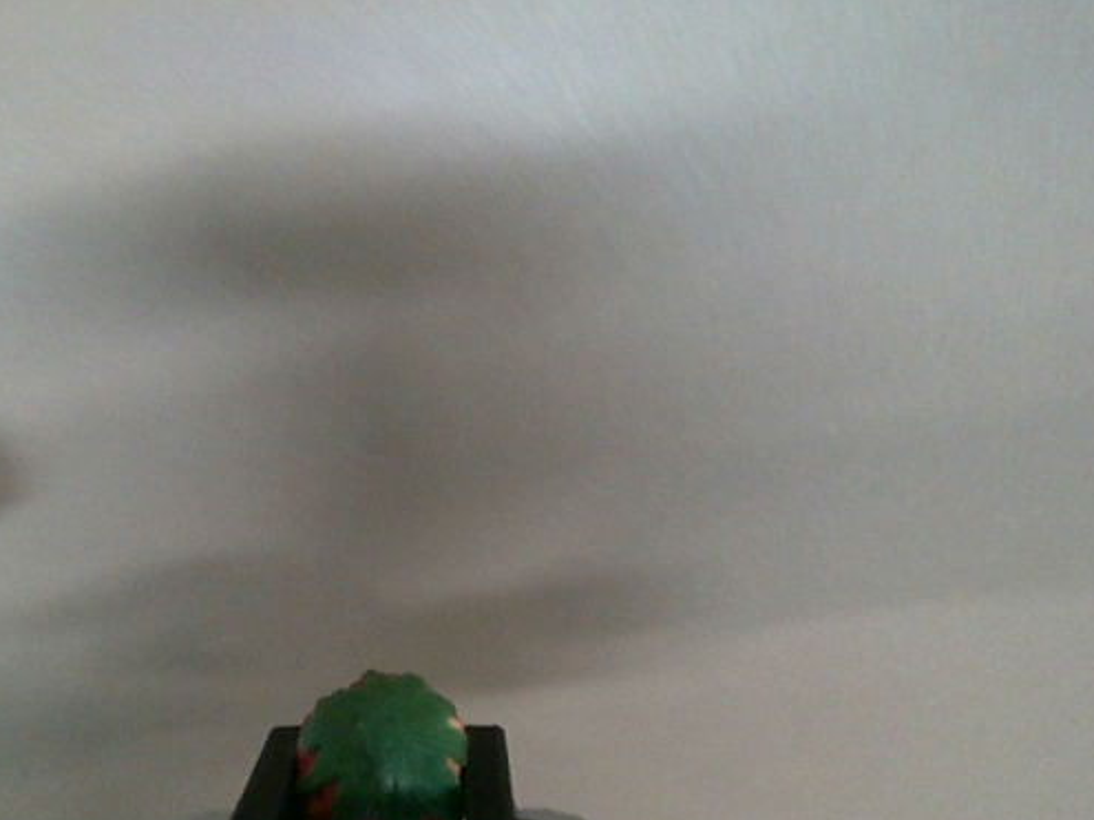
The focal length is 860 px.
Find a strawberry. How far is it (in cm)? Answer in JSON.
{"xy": [381, 772], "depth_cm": 13.5}
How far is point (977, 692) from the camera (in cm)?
21.7
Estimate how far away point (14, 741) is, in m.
0.23
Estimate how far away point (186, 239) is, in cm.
18.5
